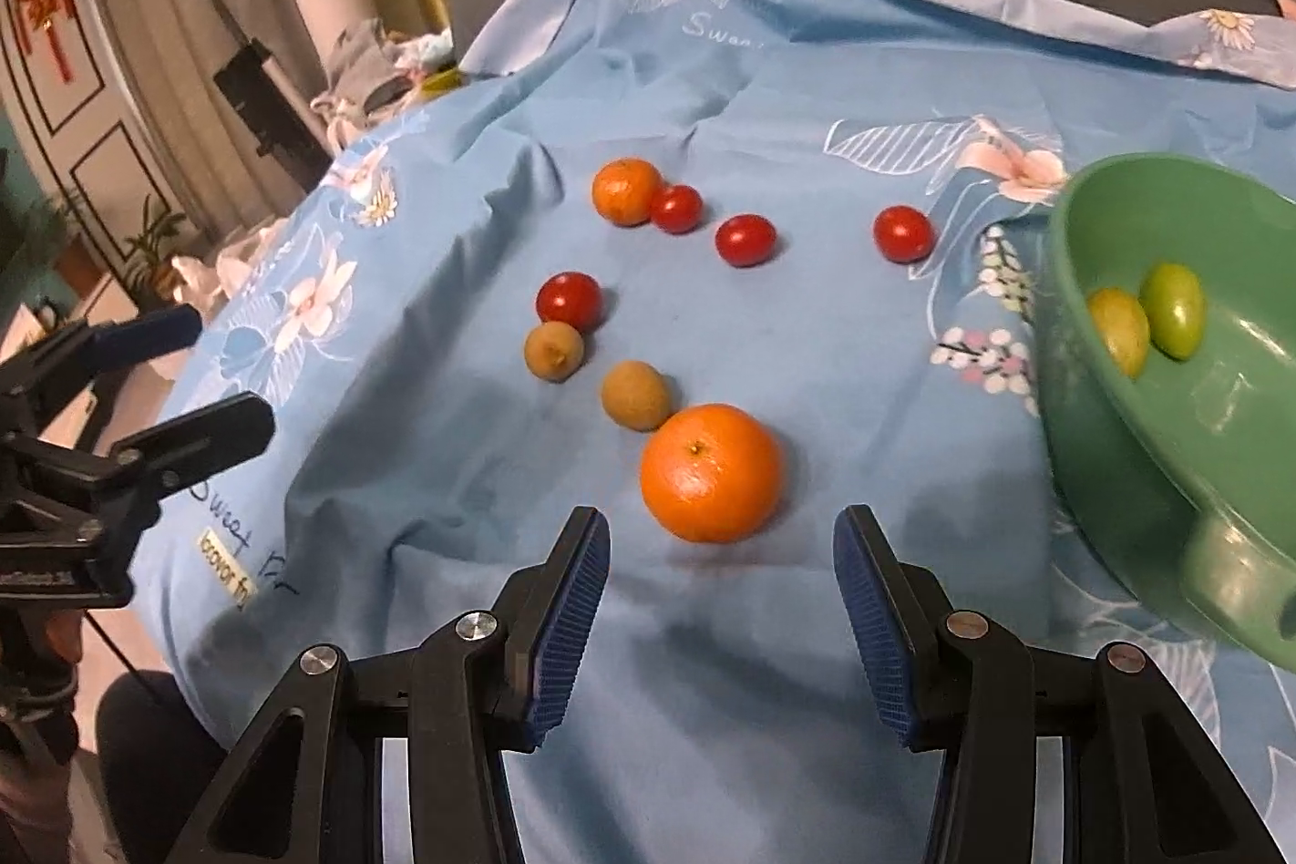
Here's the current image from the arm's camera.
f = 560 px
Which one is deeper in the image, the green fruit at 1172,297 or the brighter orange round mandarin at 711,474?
the green fruit

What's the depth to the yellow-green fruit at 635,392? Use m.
0.209 metres

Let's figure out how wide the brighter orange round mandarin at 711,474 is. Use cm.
4.3 centimetres

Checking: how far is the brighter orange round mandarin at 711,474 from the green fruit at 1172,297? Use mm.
211 millimetres

